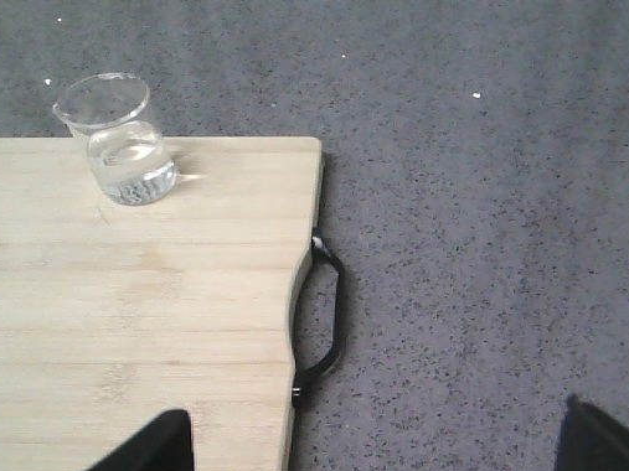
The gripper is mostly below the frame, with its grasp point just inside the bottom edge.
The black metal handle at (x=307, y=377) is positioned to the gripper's left.
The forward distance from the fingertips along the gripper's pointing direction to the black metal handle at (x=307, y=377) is 0.163 metres.
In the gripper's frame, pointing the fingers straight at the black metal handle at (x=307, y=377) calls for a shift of 0.036 metres left and 0.076 metres down.
